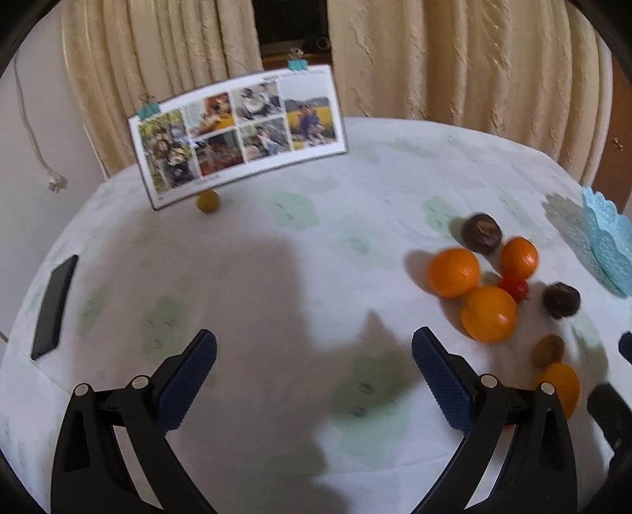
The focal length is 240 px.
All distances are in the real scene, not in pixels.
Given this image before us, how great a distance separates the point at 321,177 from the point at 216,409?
0.861ft

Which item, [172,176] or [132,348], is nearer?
[132,348]

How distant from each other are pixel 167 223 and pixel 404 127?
16.13 inches

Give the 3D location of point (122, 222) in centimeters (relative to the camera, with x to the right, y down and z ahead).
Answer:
(-28.6, -5.8, 27.8)

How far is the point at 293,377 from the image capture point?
131mm

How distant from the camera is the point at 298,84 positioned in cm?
26.8

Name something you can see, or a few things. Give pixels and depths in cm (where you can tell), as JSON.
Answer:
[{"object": "black phone", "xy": [53, 306]}, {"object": "small yellow-green fruit", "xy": [207, 200], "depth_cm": 24.8}, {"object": "photo card", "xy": [236, 136], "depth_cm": 27.8}]

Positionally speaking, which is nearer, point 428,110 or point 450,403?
point 450,403

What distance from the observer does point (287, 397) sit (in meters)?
0.12

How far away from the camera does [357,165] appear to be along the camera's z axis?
302 mm

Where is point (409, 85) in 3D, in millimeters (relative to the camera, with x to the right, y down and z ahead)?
(233, -427, 443)

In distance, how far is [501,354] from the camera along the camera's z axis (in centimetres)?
12.0

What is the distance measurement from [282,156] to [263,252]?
0.17m

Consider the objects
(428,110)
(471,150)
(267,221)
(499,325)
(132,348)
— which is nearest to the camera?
(499,325)

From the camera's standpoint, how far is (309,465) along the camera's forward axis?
0.10 m

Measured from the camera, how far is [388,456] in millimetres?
93

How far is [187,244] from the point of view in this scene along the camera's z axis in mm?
224

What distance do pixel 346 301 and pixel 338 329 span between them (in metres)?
0.02
